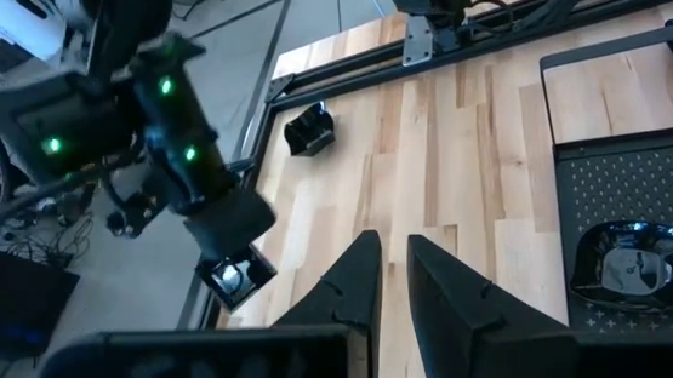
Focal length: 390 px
farther from camera (the point at x=343, y=195 vs the point at x=588, y=193) - The point at x=343, y=195.
Distance (the point at x=389, y=278, the point at x=444, y=51) - 0.362 m.
distance camera to the point at x=90, y=273 - 2.511 m.
nearer the camera, the point at x=444, y=51 or the point at x=214, y=50 - The point at x=444, y=51.
point-to-point distance the point at x=343, y=195–the point at x=583, y=218 - 0.316 m.
the point at x=583, y=218 z distance from camera - 0.400 m.
range to the point at x=389, y=278 - 0.487 m.
d(the point at x=90, y=273, the point at x=588, y=193) - 2.809 m.
